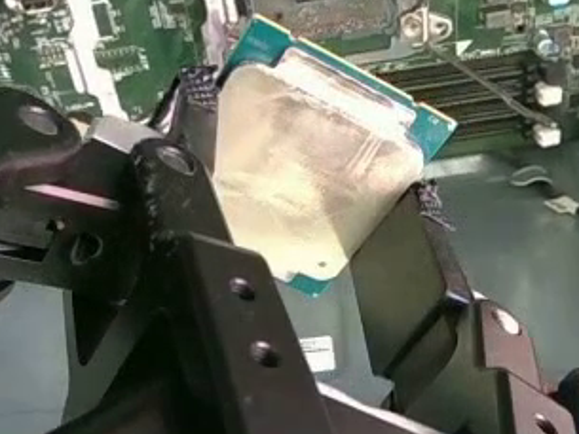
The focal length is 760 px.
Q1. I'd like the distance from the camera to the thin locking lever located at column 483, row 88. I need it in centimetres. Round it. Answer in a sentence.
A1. Measured from the camera, the thin locking lever located at column 483, row 88 is 32 centimetres away.

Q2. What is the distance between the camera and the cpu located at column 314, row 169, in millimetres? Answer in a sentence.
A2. The camera is separated from the cpu located at column 314, row 169 by 146 millimetres.

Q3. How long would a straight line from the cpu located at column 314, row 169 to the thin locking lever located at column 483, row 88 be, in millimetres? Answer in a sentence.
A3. Measured in 3D, the distance from the cpu located at column 314, row 169 to the thin locking lever located at column 483, row 88 is 199 millimetres.

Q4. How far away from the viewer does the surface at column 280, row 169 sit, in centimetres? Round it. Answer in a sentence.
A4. The surface at column 280, row 169 appears at a camera distance of 15 centimetres.

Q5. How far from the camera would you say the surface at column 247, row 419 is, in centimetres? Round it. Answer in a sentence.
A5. Measured from the camera, the surface at column 247, row 419 is 7 centimetres away.

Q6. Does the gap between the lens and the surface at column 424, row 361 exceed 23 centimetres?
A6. no

